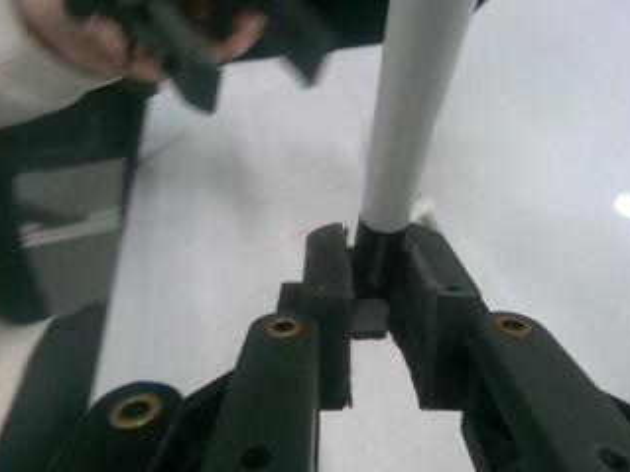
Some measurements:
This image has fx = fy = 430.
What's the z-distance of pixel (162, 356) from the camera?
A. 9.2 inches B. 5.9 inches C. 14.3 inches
A.
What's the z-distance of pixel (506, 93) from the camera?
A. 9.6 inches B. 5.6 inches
A.
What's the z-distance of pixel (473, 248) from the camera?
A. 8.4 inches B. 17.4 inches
A.
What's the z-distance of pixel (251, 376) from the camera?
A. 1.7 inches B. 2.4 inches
B.
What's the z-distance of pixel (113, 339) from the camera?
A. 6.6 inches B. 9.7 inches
B.
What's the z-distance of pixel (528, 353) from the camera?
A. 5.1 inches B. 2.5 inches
B.
